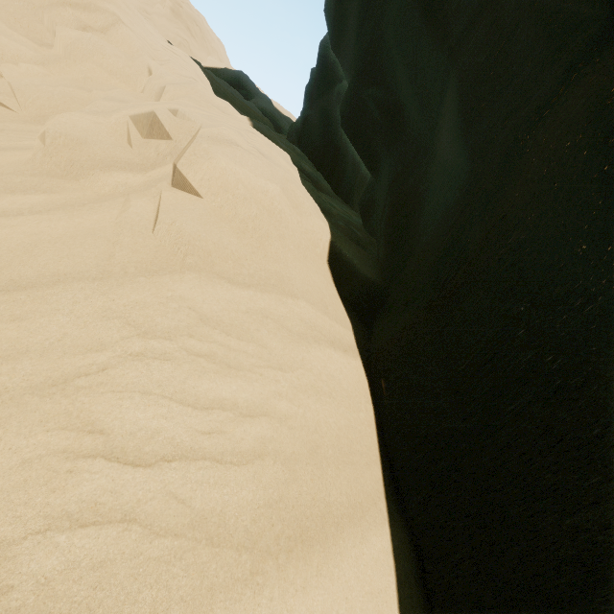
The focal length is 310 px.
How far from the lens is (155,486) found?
4.40ft

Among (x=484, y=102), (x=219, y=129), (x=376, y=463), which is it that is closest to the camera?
(x=376, y=463)

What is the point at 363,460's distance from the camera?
2.31 meters

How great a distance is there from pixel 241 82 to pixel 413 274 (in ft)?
99.3

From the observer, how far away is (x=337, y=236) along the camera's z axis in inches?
165

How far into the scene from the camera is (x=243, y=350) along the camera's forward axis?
2131 mm

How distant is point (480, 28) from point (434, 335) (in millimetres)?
3263

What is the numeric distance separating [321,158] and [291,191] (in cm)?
1098

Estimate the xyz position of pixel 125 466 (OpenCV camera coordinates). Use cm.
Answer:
(-79, 69, 133)

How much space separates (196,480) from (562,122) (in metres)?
2.99

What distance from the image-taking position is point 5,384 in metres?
1.51

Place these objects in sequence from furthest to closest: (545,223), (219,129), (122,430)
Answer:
(219,129)
(545,223)
(122,430)

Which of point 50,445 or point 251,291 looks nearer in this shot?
point 50,445

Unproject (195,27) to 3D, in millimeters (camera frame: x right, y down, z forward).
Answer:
(-20717, -51838, 56906)

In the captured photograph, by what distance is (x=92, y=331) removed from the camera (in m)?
1.81

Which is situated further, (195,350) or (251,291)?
(251,291)

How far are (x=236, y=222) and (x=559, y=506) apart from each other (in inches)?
120

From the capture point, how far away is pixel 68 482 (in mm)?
1226

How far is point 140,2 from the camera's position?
52.5 meters

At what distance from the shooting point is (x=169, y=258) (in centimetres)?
241

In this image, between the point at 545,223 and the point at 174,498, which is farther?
the point at 545,223

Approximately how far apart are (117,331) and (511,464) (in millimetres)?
2444

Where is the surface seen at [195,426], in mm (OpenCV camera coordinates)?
(-583, 623, 1601)
